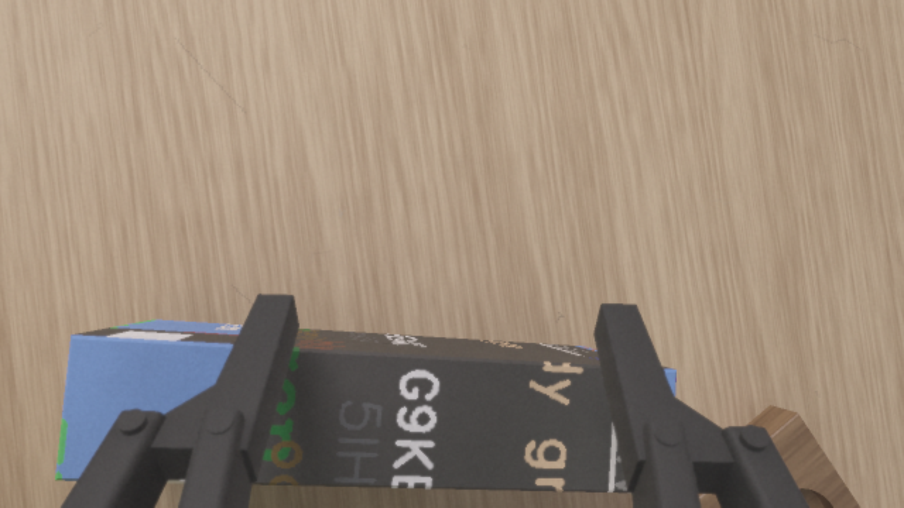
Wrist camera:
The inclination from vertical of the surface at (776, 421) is 1 deg.
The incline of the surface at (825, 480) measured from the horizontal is 0 deg.
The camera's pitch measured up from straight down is 10 deg.
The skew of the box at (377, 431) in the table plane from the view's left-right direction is 4 deg.
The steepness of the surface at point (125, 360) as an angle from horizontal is 0 deg.
